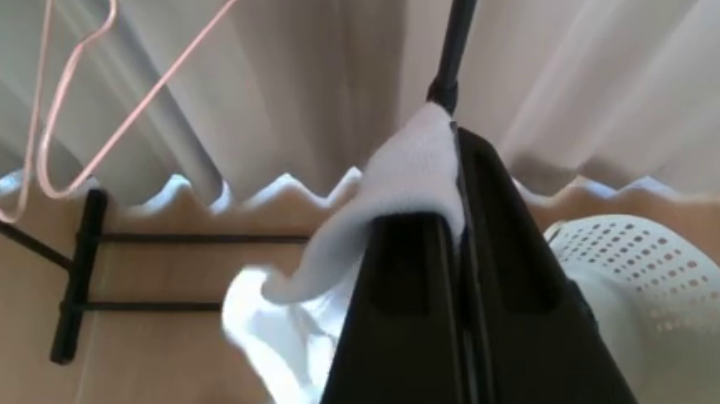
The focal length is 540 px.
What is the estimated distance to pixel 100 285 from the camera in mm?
1356

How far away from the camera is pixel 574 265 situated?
1.29 m

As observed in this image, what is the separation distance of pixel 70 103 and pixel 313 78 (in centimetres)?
45.3

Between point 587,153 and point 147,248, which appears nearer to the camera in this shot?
point 587,153

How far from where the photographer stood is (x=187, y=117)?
992 mm

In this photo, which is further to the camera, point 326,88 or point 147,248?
point 147,248

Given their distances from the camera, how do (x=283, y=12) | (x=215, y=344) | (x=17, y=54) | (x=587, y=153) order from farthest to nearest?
1. (x=215, y=344)
2. (x=587, y=153)
3. (x=17, y=54)
4. (x=283, y=12)

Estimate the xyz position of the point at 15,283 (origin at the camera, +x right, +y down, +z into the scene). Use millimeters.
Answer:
(-814, 192, 1360)

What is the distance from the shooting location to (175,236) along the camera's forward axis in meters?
1.39

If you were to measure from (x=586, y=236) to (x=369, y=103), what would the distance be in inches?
20.98

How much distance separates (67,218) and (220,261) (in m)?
0.41

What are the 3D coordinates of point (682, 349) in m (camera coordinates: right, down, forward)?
(0.694, 0.319, 1.123)

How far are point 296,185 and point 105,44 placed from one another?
2.224 feet

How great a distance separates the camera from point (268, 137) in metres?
1.20

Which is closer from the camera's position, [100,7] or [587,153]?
[100,7]

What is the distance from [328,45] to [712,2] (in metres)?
0.57

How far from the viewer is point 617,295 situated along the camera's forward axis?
127.5 cm

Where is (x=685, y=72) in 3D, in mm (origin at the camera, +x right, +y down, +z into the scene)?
(554, -219, 862)

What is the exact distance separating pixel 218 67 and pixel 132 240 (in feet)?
2.12

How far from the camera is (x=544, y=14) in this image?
75.0cm

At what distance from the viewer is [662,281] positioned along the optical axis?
45.19 inches

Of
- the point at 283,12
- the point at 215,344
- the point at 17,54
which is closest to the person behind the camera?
the point at 283,12

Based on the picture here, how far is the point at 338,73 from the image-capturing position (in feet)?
3.25
